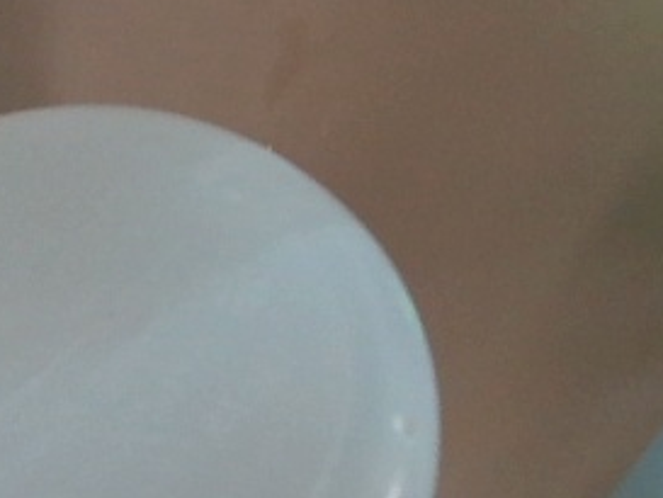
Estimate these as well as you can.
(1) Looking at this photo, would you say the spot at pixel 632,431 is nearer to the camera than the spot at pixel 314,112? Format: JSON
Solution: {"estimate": false}
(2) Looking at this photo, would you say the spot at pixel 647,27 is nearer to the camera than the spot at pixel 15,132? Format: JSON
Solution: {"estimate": false}
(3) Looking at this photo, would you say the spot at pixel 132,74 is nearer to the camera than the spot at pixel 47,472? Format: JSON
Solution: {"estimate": false}
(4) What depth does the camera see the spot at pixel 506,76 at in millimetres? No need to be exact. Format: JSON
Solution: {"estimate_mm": 490}
